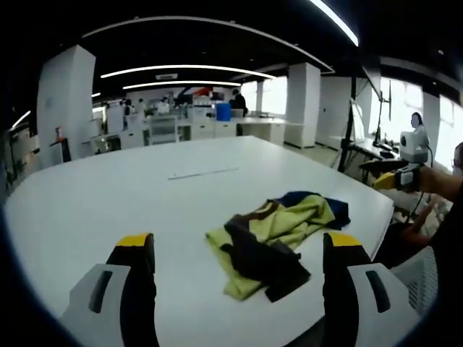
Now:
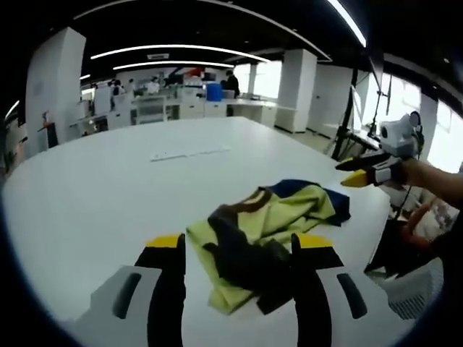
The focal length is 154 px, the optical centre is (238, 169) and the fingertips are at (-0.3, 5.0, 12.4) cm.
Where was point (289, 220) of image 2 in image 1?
[293, 225]
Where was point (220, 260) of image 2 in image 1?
[235, 257]
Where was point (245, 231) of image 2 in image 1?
[255, 235]
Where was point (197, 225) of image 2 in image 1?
[215, 231]
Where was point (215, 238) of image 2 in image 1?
[230, 240]
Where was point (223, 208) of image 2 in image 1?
[237, 217]
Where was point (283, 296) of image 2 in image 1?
[289, 286]
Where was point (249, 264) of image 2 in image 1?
[259, 258]
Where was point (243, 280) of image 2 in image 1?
[254, 273]
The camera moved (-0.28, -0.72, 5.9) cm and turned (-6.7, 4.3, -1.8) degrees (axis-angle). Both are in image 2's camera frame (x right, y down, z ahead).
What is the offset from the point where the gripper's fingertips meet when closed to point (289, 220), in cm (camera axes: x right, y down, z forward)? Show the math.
In image 1: (293, 225)
Lens distortion: too large to triangulate
Estimated depth ≈ 26.2 cm
Right of the camera ≈ 9.5 cm
Down from the camera ≈ 9.4 cm
Offset = (right, down, depth) − fingertips = (9.5, 9.4, 26.2) − (-0.3, 5.0, 12.4) = (9.8, 4.4, 13.8) cm
Between the fingers? no
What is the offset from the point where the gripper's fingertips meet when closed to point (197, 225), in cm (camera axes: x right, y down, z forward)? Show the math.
In image 1: (215, 231)
Lens distortion: small
Corrected for the turn = (215, 231) rotated by (6.7, -4.3, 1.8) degrees = (203, 211)
Disparity in y = 211 − 225 = -14 px
Pixels from centre = 211 − 169 = 42 px
Depth = (focal length × move down − pixels from centre × move ahead) / disparity = (154 × (-0.72) − 42 × 5.9) / (-14) = (-110.88 − 247.8) / (-14) = -358.68 / (-14) = 25.6 cm
Right of the camera ≈ -7.2 cm
Down from the camera ≈ 10.1 cm
Offset = (right, down, depth) − fingertips = (-7.2, 10.1, 25.6) − (-0.3, 5.0, 12.4) = (-6.9, 5.1, 13.2) cm
Between the fingers? no
